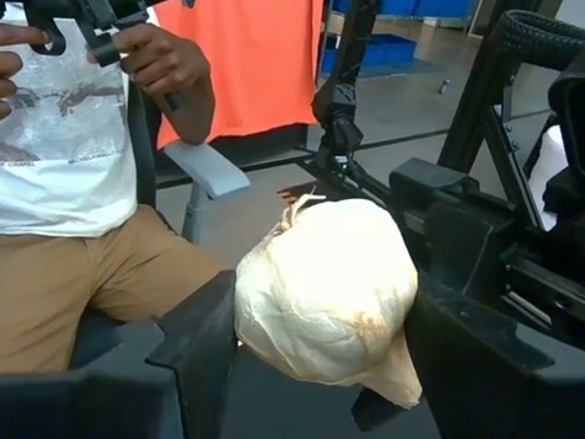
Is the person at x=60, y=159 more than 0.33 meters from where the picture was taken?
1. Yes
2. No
1
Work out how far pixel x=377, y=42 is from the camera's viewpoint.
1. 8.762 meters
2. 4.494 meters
2
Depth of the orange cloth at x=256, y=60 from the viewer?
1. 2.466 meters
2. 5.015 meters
1
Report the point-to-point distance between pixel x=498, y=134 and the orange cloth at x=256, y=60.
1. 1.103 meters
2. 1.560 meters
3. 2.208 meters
3
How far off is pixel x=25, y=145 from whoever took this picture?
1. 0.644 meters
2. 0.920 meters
1
